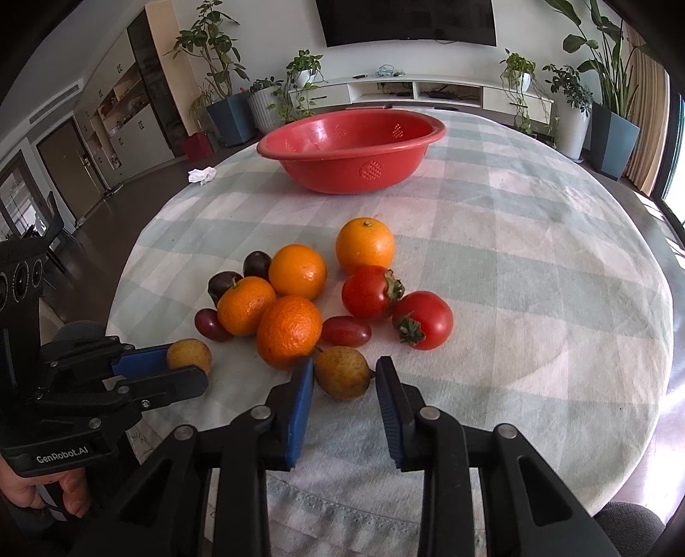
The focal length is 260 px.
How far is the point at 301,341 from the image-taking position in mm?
122

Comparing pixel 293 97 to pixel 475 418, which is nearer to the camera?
pixel 475 418

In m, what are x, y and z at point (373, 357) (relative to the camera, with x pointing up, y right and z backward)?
(-0.033, 0.017, -0.140)

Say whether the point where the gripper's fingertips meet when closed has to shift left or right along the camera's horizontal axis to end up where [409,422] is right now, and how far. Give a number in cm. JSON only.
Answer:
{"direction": "right", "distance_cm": 2.0}

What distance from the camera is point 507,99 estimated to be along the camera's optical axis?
3.659ft

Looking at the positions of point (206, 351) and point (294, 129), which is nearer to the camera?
point (206, 351)

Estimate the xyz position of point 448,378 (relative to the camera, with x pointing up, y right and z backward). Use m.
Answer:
(-0.042, 0.054, -0.123)

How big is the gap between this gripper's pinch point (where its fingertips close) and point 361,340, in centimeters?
1.9

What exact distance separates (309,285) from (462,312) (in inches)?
3.68

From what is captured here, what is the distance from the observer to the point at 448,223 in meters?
0.20

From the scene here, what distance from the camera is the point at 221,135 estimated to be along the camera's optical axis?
6.831 ft

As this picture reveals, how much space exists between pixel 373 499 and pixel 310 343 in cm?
8.1

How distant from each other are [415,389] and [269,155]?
0.693 feet

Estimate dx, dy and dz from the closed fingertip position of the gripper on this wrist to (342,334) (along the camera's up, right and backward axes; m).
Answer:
(0.017, -0.001, -0.009)

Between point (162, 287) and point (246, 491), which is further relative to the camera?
point (162, 287)

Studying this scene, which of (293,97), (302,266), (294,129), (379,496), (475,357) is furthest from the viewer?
(293,97)

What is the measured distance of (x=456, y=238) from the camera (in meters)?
0.19

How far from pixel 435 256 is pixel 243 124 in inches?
103.91

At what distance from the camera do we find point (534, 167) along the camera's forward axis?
9.78 inches

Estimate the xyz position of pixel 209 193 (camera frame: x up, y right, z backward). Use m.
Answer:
(0.151, -0.193, -0.324)

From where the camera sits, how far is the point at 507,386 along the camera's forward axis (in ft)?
0.37

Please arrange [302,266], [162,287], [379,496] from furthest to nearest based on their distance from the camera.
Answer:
[162,287], [302,266], [379,496]

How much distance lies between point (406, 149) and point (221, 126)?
269.0 cm

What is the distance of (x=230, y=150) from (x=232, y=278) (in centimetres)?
267.8

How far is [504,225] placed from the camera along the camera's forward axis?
18.6 centimetres

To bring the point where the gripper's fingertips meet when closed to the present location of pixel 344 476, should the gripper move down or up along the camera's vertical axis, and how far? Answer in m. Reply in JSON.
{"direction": "down", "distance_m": 0.045}

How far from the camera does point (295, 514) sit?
0.289 feet
